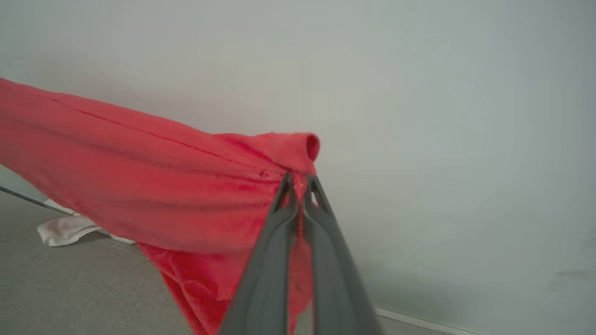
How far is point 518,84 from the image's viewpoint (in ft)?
0.596

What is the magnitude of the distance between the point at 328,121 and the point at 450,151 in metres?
0.130

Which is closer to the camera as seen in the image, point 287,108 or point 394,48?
point 394,48

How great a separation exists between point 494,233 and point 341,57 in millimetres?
309

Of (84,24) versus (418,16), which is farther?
(84,24)

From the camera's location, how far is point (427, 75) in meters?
0.192

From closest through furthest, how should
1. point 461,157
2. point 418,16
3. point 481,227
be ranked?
point 418,16 < point 461,157 < point 481,227

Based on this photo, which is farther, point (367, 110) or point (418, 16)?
point (367, 110)

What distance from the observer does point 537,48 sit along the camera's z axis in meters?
0.163

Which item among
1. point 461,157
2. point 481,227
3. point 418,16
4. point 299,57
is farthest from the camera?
point 481,227

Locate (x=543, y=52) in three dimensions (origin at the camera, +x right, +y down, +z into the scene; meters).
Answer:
(0.190, -0.087, 0.164)

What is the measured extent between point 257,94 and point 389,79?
12.7 centimetres

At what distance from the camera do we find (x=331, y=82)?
0.695 feet

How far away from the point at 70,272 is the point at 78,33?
0.869 ft

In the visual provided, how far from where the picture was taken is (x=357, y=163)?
0.265m

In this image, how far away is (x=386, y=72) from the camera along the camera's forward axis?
0.198m

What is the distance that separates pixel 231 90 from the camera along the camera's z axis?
23.6 centimetres

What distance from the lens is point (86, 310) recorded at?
0.217 metres

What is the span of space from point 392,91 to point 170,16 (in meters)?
0.213

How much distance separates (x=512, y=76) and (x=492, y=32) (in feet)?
0.141

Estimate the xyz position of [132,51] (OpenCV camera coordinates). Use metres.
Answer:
(-0.171, -0.118, 0.230)

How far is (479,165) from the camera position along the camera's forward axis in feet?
0.771

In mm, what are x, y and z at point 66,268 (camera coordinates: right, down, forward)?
(-268, 121, 249)
